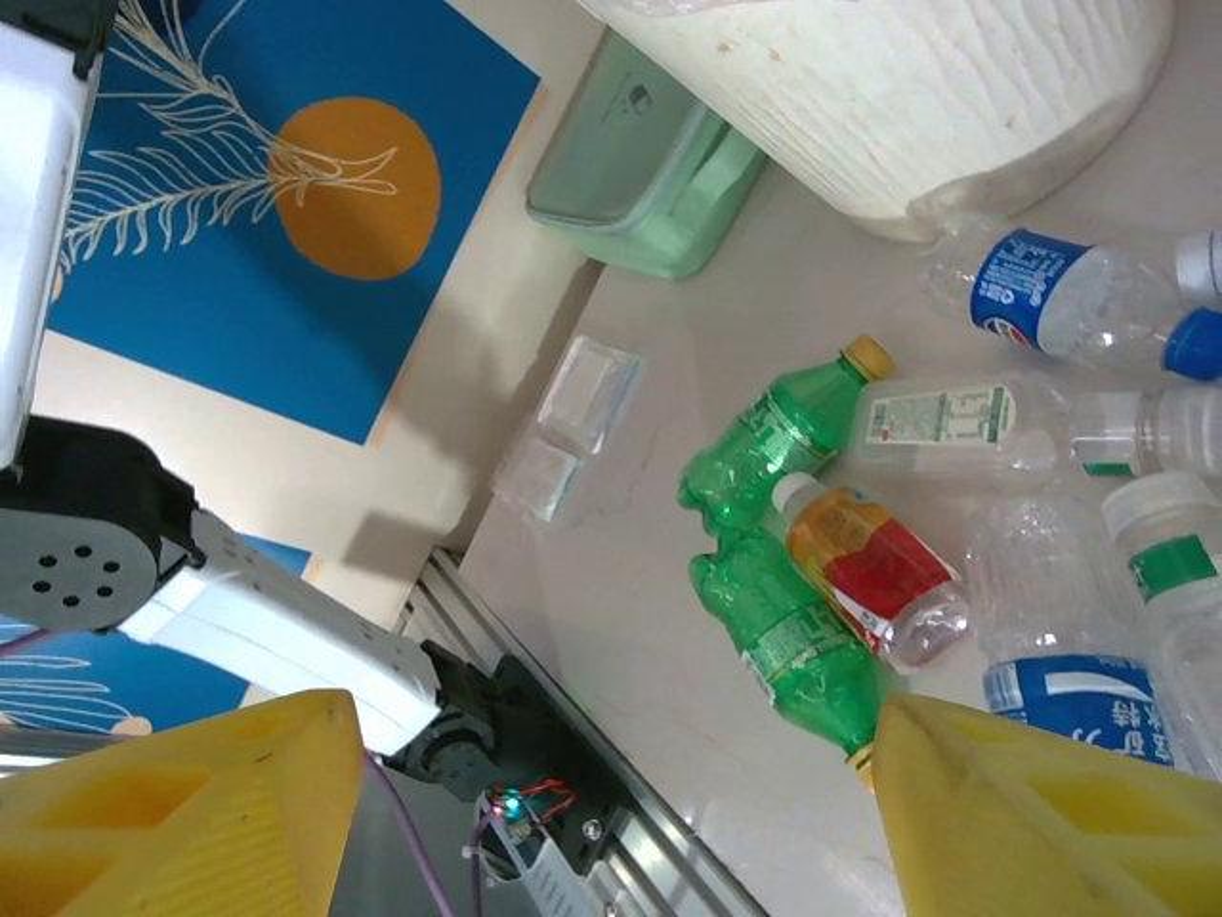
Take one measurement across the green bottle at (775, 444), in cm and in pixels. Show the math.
Real span: about 15.3 cm
Endpoints: (703, 512), (880, 347)
Span in pixels = sqrt((880 - 703)^2 + (512 - 347)^2) = 242 px
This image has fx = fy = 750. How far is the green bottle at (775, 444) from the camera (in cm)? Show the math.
Depth = focal length * real span / span in pixels = 750 * 15.3 / 242 = 47.4 cm
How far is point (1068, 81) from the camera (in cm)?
38.4
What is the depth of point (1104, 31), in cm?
37.4
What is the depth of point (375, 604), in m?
0.837
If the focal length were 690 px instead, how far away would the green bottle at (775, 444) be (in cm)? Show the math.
Depth = focal length * real span / span in pixels = 690 * 15.3 / 242 = 43.6 cm
